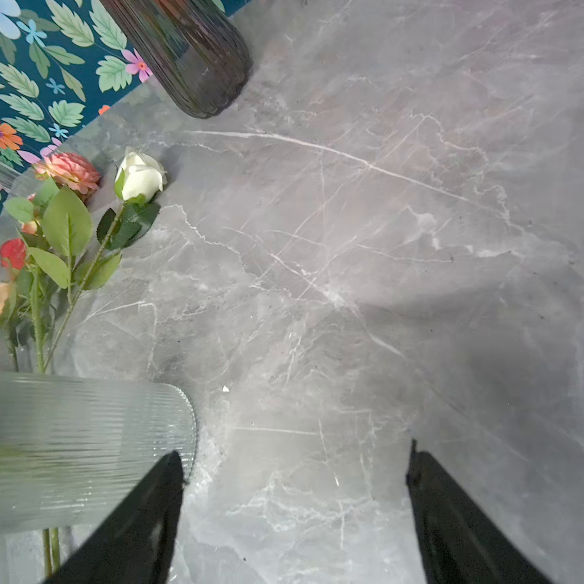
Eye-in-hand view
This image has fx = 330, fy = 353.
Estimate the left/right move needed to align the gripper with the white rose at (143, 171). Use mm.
Left 159 mm
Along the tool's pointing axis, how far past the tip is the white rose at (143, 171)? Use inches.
Approximately 12.2 in
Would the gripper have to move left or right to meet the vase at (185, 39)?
Left
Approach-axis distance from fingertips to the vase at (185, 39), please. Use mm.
Approximately 321 mm
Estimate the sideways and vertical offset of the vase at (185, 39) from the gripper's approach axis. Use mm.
Left 101 mm and up 142 mm
